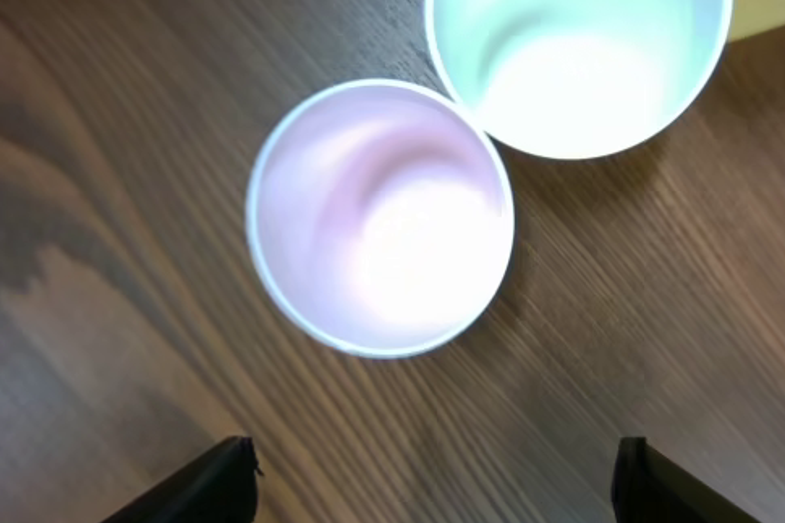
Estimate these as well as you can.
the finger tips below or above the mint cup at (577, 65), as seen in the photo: below
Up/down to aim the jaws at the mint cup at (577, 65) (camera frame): up
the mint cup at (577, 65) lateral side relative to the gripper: right
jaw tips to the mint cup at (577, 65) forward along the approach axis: 15.9 cm
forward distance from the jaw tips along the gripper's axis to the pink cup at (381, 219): 14.9 cm
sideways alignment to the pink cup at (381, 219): 2.5 cm left
